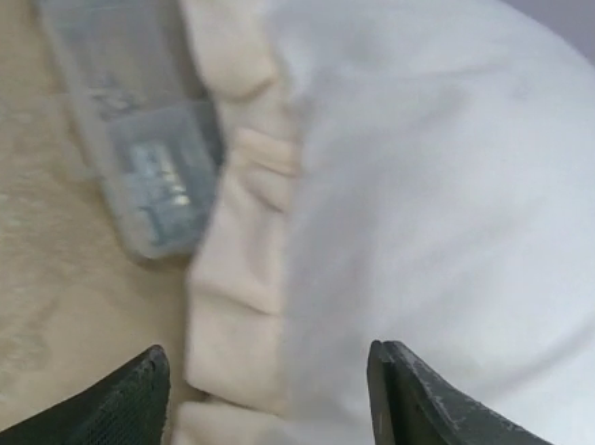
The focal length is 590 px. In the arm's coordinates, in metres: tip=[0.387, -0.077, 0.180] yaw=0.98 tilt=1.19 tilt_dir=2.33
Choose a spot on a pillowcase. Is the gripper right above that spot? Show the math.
Pillowcase: at (512, 235)
Going straight down, the gripper lands at: (127, 386)
Offset right in the image ≈ 0.104 m
Offset up in the image ≈ 0.052 m
Image right, in the arm's axes = (cos(yaw), sin(yaw)) = (cos(0.98), sin(0.98)) = (0.557, 0.830)
Image up, in the arm's axes = (-sin(yaw), cos(yaw)) = (-0.830, 0.557)
Move = offset right * image right + offset up * image up = 0.104 * (0.557, 0.830) + 0.052 * (-0.830, 0.557) = (0.015, 0.115) m
New position = tip + move = (0.387, -0.077) + (0.015, 0.115) = (0.402, 0.038) m
Length of the move = sqrt(0.015^2 + 0.115^2) = 0.116 m
Lined up (within 0.02 m)? 0.116 >= 0.02, so no
